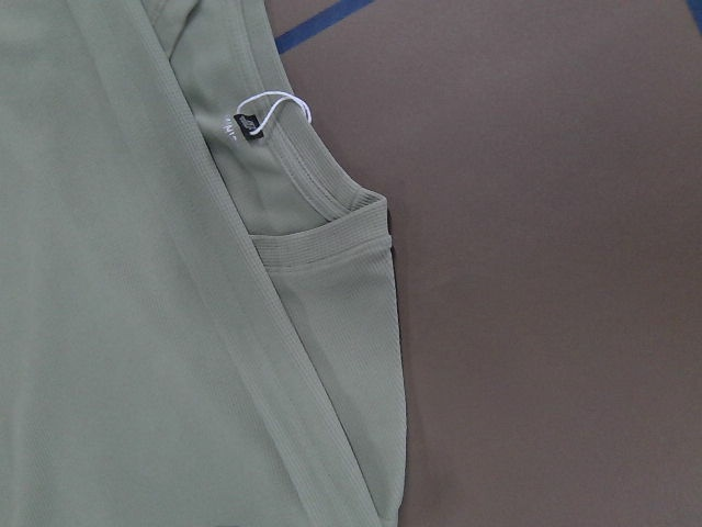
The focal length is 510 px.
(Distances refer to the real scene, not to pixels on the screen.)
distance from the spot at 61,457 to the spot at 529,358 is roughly 304 mm
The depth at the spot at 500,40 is 258 mm.
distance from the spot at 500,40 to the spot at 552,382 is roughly 176 mm
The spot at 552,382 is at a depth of 255 mm.
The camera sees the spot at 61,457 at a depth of 335 mm.
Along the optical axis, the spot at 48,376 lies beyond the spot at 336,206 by 58 mm.
